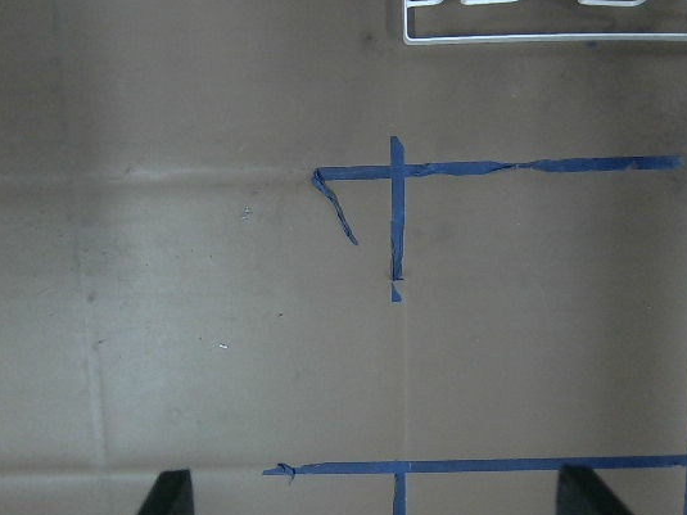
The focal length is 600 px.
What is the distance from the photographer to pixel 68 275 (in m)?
0.47

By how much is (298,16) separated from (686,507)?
1.656 feet

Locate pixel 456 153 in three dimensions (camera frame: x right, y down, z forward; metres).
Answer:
(0.086, -0.079, 0.460)

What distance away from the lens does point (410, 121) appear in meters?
0.46

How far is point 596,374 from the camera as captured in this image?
48.4 cm

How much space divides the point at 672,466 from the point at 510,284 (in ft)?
0.68

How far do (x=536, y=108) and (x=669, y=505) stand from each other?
34.4 centimetres

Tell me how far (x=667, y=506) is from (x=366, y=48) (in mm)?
444

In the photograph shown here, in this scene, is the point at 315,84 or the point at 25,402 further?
the point at 25,402

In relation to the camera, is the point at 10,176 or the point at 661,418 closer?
the point at 10,176

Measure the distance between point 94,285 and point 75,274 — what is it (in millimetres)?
18

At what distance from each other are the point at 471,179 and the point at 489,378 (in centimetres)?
16.0

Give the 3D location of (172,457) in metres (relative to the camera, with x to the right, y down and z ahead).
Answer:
(-0.142, 0.166, 0.490)

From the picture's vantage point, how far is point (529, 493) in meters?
0.50

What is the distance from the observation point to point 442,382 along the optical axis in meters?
0.48

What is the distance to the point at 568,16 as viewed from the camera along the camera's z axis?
447mm

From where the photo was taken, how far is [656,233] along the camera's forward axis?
0.47 m

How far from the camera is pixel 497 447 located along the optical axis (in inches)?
19.31

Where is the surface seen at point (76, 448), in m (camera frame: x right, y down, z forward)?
(-0.222, 0.159, 0.488)

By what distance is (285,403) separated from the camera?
485 millimetres

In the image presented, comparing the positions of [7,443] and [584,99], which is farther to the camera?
[7,443]
